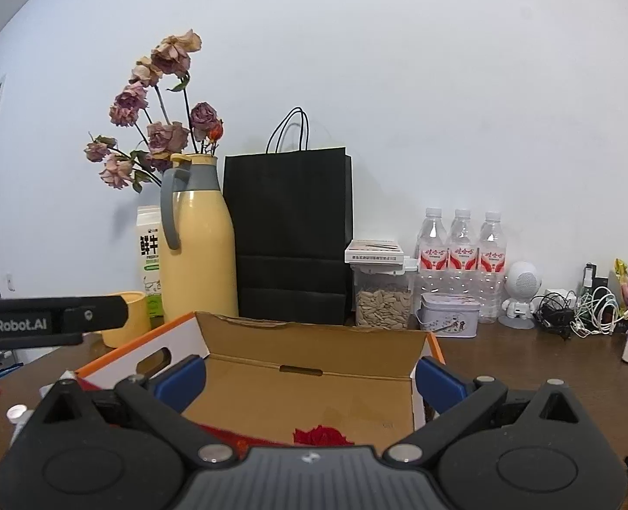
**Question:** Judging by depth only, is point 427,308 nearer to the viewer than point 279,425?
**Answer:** No

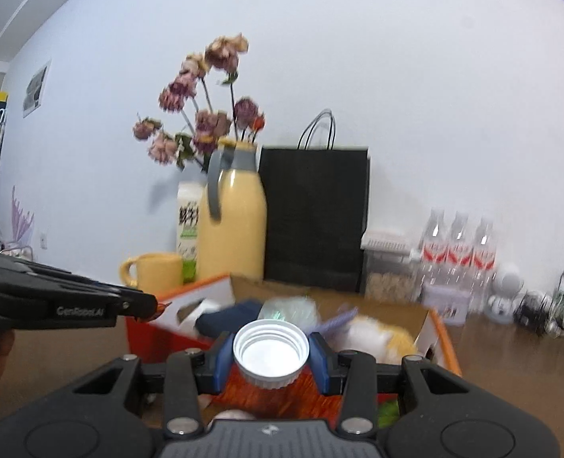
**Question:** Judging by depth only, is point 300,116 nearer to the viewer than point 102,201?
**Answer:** Yes

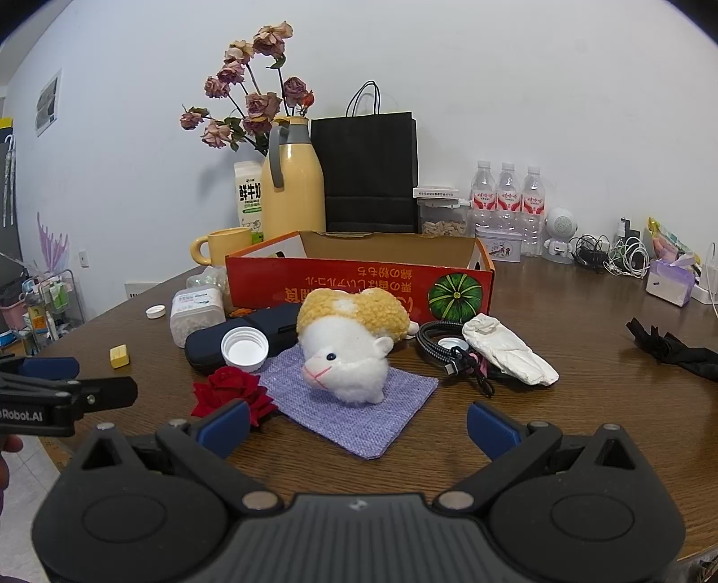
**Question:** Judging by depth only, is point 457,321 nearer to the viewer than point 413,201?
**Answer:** Yes

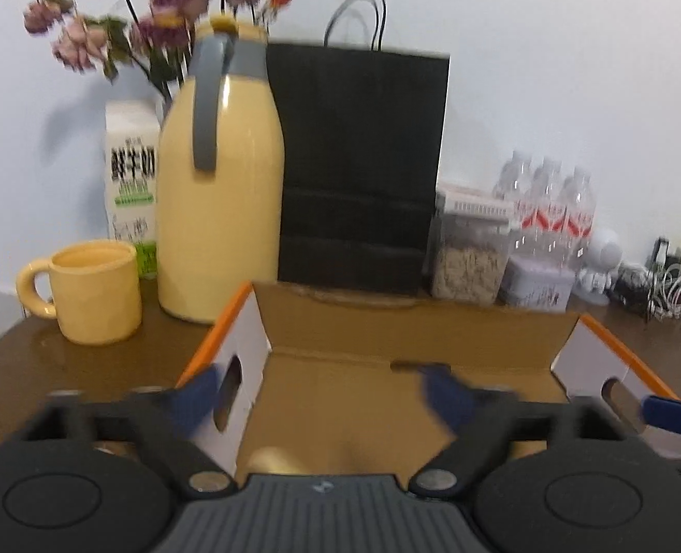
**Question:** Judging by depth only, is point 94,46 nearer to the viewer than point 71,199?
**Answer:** Yes

